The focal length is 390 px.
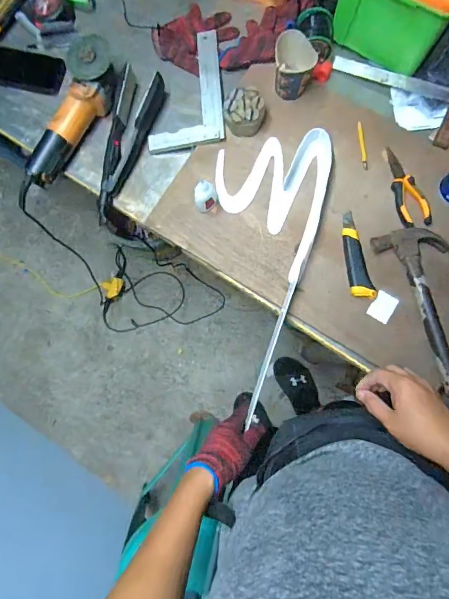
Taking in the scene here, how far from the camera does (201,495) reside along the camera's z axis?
500mm

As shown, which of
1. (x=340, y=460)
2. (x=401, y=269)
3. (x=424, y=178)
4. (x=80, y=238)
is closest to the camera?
(x=340, y=460)

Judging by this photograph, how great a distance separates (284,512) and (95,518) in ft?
4.199

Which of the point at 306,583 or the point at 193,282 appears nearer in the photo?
the point at 306,583

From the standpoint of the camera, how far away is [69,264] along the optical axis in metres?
1.493

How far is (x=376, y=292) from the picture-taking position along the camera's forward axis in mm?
683

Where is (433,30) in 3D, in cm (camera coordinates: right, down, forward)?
(35.8, -46.2, 66.4)

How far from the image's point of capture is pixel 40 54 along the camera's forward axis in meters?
0.823

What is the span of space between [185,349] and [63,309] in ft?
1.580

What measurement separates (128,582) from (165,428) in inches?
37.73

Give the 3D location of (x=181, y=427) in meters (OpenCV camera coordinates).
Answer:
(-0.151, 0.453, 1.370)

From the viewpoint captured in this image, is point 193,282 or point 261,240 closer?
point 261,240

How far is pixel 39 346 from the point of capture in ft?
4.710

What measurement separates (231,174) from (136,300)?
2.810 feet

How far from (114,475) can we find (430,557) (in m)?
1.286

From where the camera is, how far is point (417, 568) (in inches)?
10.89

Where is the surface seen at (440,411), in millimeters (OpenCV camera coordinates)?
(250, 130, 449)

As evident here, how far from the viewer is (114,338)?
1465 millimetres

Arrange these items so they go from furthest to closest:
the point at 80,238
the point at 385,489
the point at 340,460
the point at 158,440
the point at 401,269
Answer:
the point at 80,238
the point at 158,440
the point at 401,269
the point at 340,460
the point at 385,489

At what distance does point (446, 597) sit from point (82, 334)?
4.524ft

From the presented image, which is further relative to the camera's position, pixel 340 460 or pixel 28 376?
pixel 28 376

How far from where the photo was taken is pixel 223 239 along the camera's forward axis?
28.39 inches

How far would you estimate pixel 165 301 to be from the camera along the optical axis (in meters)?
1.478
